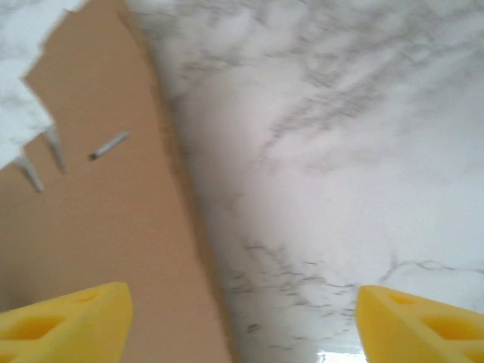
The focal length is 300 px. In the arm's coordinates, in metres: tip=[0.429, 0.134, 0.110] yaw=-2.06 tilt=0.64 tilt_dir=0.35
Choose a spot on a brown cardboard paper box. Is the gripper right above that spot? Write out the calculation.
Brown cardboard paper box: at (115, 218)
Going straight down, the gripper lands at: (323, 240)
Offset right in the image ≈ -0.189 m
Offset up in the image ≈ -0.001 m
Image right, in the arm's axes = (cos(yaw), sin(yaw)) = (cos(-2.06), sin(-2.06)) = (-0.470, -0.883)
Image up, in the arm's axes = (-sin(yaw), cos(yaw)) = (0.883, -0.470)
Move = offset right × image right + offset up × image up = -0.189 × (-0.470, -0.883) + (-0.001) × (0.883, -0.470) = (0.088, 0.167) m
Goal = tip + move = (0.429, 0.134) + (0.088, 0.167) = (0.517, 0.301) m
Distance to move = √(0.088² + 0.167²) = 0.189 m
Lined up (within 0.02 m)? 0.189 ≥ 0.02, so no
